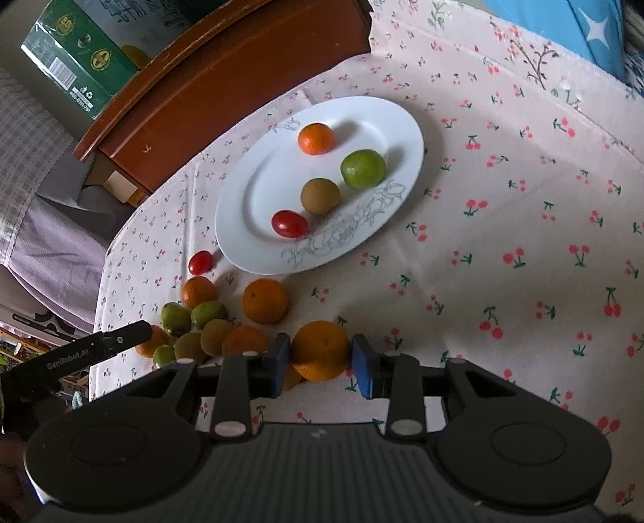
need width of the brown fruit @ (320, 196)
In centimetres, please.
3.0
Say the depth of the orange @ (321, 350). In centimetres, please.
13.2
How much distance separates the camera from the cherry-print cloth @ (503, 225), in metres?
0.157
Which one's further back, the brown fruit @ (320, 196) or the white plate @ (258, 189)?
white plate
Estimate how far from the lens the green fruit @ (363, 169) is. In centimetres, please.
20.1
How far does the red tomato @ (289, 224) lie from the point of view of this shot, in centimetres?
21.8
